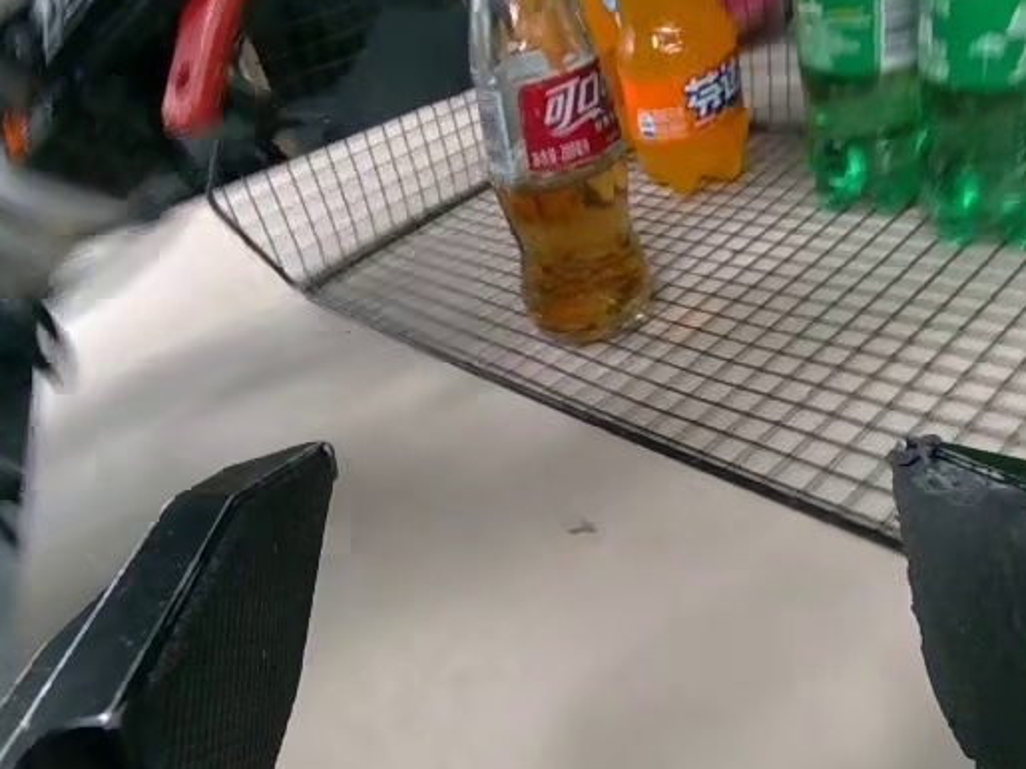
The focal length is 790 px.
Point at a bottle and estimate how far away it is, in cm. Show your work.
Pixel: (676, 36)
Edge pixels: (618, 60), (735, 43)
Size in pixels = √((735 - 618)² + (60 - 43)²) = 118 px
Physical size ≈ 5.7 cm
Distance = focal length · physical size / size in pixels = 790 · 5.7 / 118 = 38.2 cm
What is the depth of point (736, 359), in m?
0.295
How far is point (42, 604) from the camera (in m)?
0.293
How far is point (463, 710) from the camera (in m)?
0.205
